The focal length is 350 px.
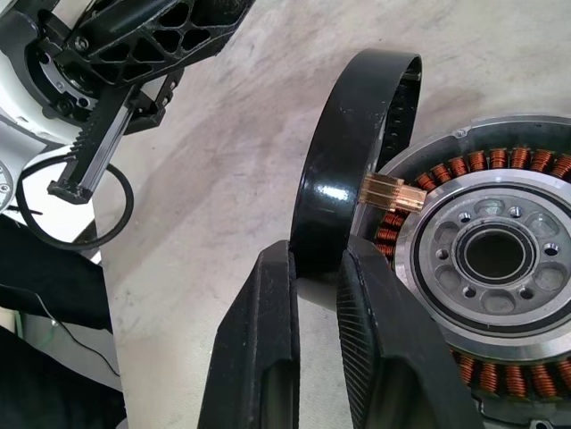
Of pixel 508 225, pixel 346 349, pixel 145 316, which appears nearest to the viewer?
pixel 346 349

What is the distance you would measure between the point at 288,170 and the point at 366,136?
0.423 ft

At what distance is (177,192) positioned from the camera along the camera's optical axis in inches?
10.53

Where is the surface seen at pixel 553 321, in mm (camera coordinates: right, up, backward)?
(73, -29, -93)

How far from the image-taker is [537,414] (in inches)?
3.63

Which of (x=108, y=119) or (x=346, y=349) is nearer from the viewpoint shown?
(x=346, y=349)

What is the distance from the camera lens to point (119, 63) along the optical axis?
0.123m

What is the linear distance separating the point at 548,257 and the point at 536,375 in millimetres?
32

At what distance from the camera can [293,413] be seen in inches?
2.40

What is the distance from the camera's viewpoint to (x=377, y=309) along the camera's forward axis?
0.065 m

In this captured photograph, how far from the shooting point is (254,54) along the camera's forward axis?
28.5cm

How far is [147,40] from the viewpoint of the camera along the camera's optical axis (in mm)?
110

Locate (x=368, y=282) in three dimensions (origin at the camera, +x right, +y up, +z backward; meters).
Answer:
(0.018, -0.014, -0.071)

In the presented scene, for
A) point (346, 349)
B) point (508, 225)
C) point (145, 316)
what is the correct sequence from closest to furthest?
point (346, 349) → point (508, 225) → point (145, 316)

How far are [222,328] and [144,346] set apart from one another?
0.185 m

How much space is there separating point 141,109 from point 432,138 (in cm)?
12.0

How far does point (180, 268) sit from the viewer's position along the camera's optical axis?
0.231 meters

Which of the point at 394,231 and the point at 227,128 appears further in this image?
the point at 227,128

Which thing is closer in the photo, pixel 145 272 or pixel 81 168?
pixel 81 168

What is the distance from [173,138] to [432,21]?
0.211m

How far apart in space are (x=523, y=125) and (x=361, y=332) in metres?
0.096

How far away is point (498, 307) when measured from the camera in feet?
0.341

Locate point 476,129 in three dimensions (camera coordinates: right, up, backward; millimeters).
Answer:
(67, 29, -121)
